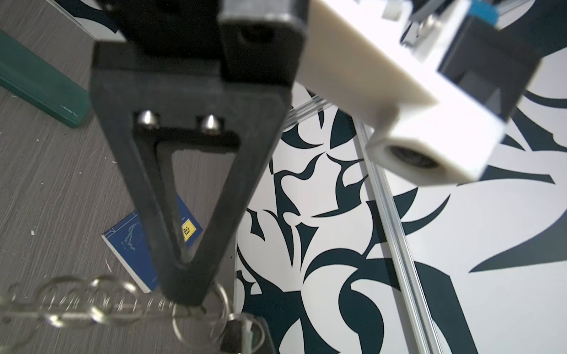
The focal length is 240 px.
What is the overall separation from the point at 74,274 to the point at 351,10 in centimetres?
45.5

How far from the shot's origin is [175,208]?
9.5cm

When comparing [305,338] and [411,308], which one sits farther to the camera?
[305,338]

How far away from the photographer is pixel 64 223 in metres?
0.324

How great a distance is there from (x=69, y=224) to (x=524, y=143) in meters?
0.777

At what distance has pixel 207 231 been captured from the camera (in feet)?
0.279

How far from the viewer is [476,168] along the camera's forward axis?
0.090m

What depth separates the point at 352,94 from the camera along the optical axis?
108mm

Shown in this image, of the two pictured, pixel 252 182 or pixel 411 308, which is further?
pixel 411 308

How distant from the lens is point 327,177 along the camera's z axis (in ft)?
2.177

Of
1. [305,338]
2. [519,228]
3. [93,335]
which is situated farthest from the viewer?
[305,338]

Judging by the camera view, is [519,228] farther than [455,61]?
Yes

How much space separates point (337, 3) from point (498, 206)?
20.60 inches

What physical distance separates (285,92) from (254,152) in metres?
0.020

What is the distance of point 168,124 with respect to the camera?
7.8cm

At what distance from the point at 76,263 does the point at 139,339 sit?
0.164 m

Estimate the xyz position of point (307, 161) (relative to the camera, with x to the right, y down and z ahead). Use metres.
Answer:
(0.061, -0.041, 0.720)

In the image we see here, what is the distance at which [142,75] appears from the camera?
0.241 ft

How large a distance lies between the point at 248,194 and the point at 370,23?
0.065 metres

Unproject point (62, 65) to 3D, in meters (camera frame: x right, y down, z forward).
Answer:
(-0.414, -0.197, 0.400)

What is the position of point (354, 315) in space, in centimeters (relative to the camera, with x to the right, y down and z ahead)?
(14.0, 26.5, 49.6)

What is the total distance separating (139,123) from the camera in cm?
7.6

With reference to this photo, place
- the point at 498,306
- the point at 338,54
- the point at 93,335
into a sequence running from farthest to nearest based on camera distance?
1. the point at 498,306
2. the point at 93,335
3. the point at 338,54
